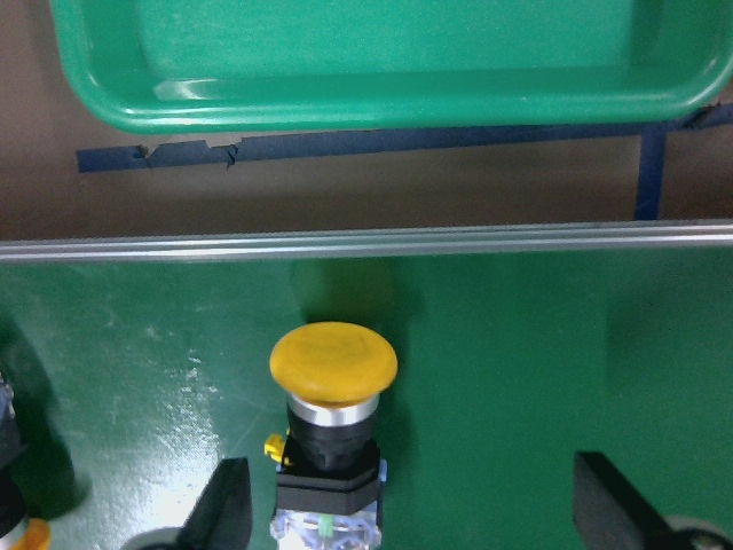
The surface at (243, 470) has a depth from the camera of 138 mm.
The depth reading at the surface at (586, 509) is 138 mm.
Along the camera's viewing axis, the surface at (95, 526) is 209 mm out.
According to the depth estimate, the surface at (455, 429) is 189 mm from the camera.
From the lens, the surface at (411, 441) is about 192 mm away.
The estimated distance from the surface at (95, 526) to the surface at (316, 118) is 182 mm.
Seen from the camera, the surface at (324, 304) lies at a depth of 178 mm.
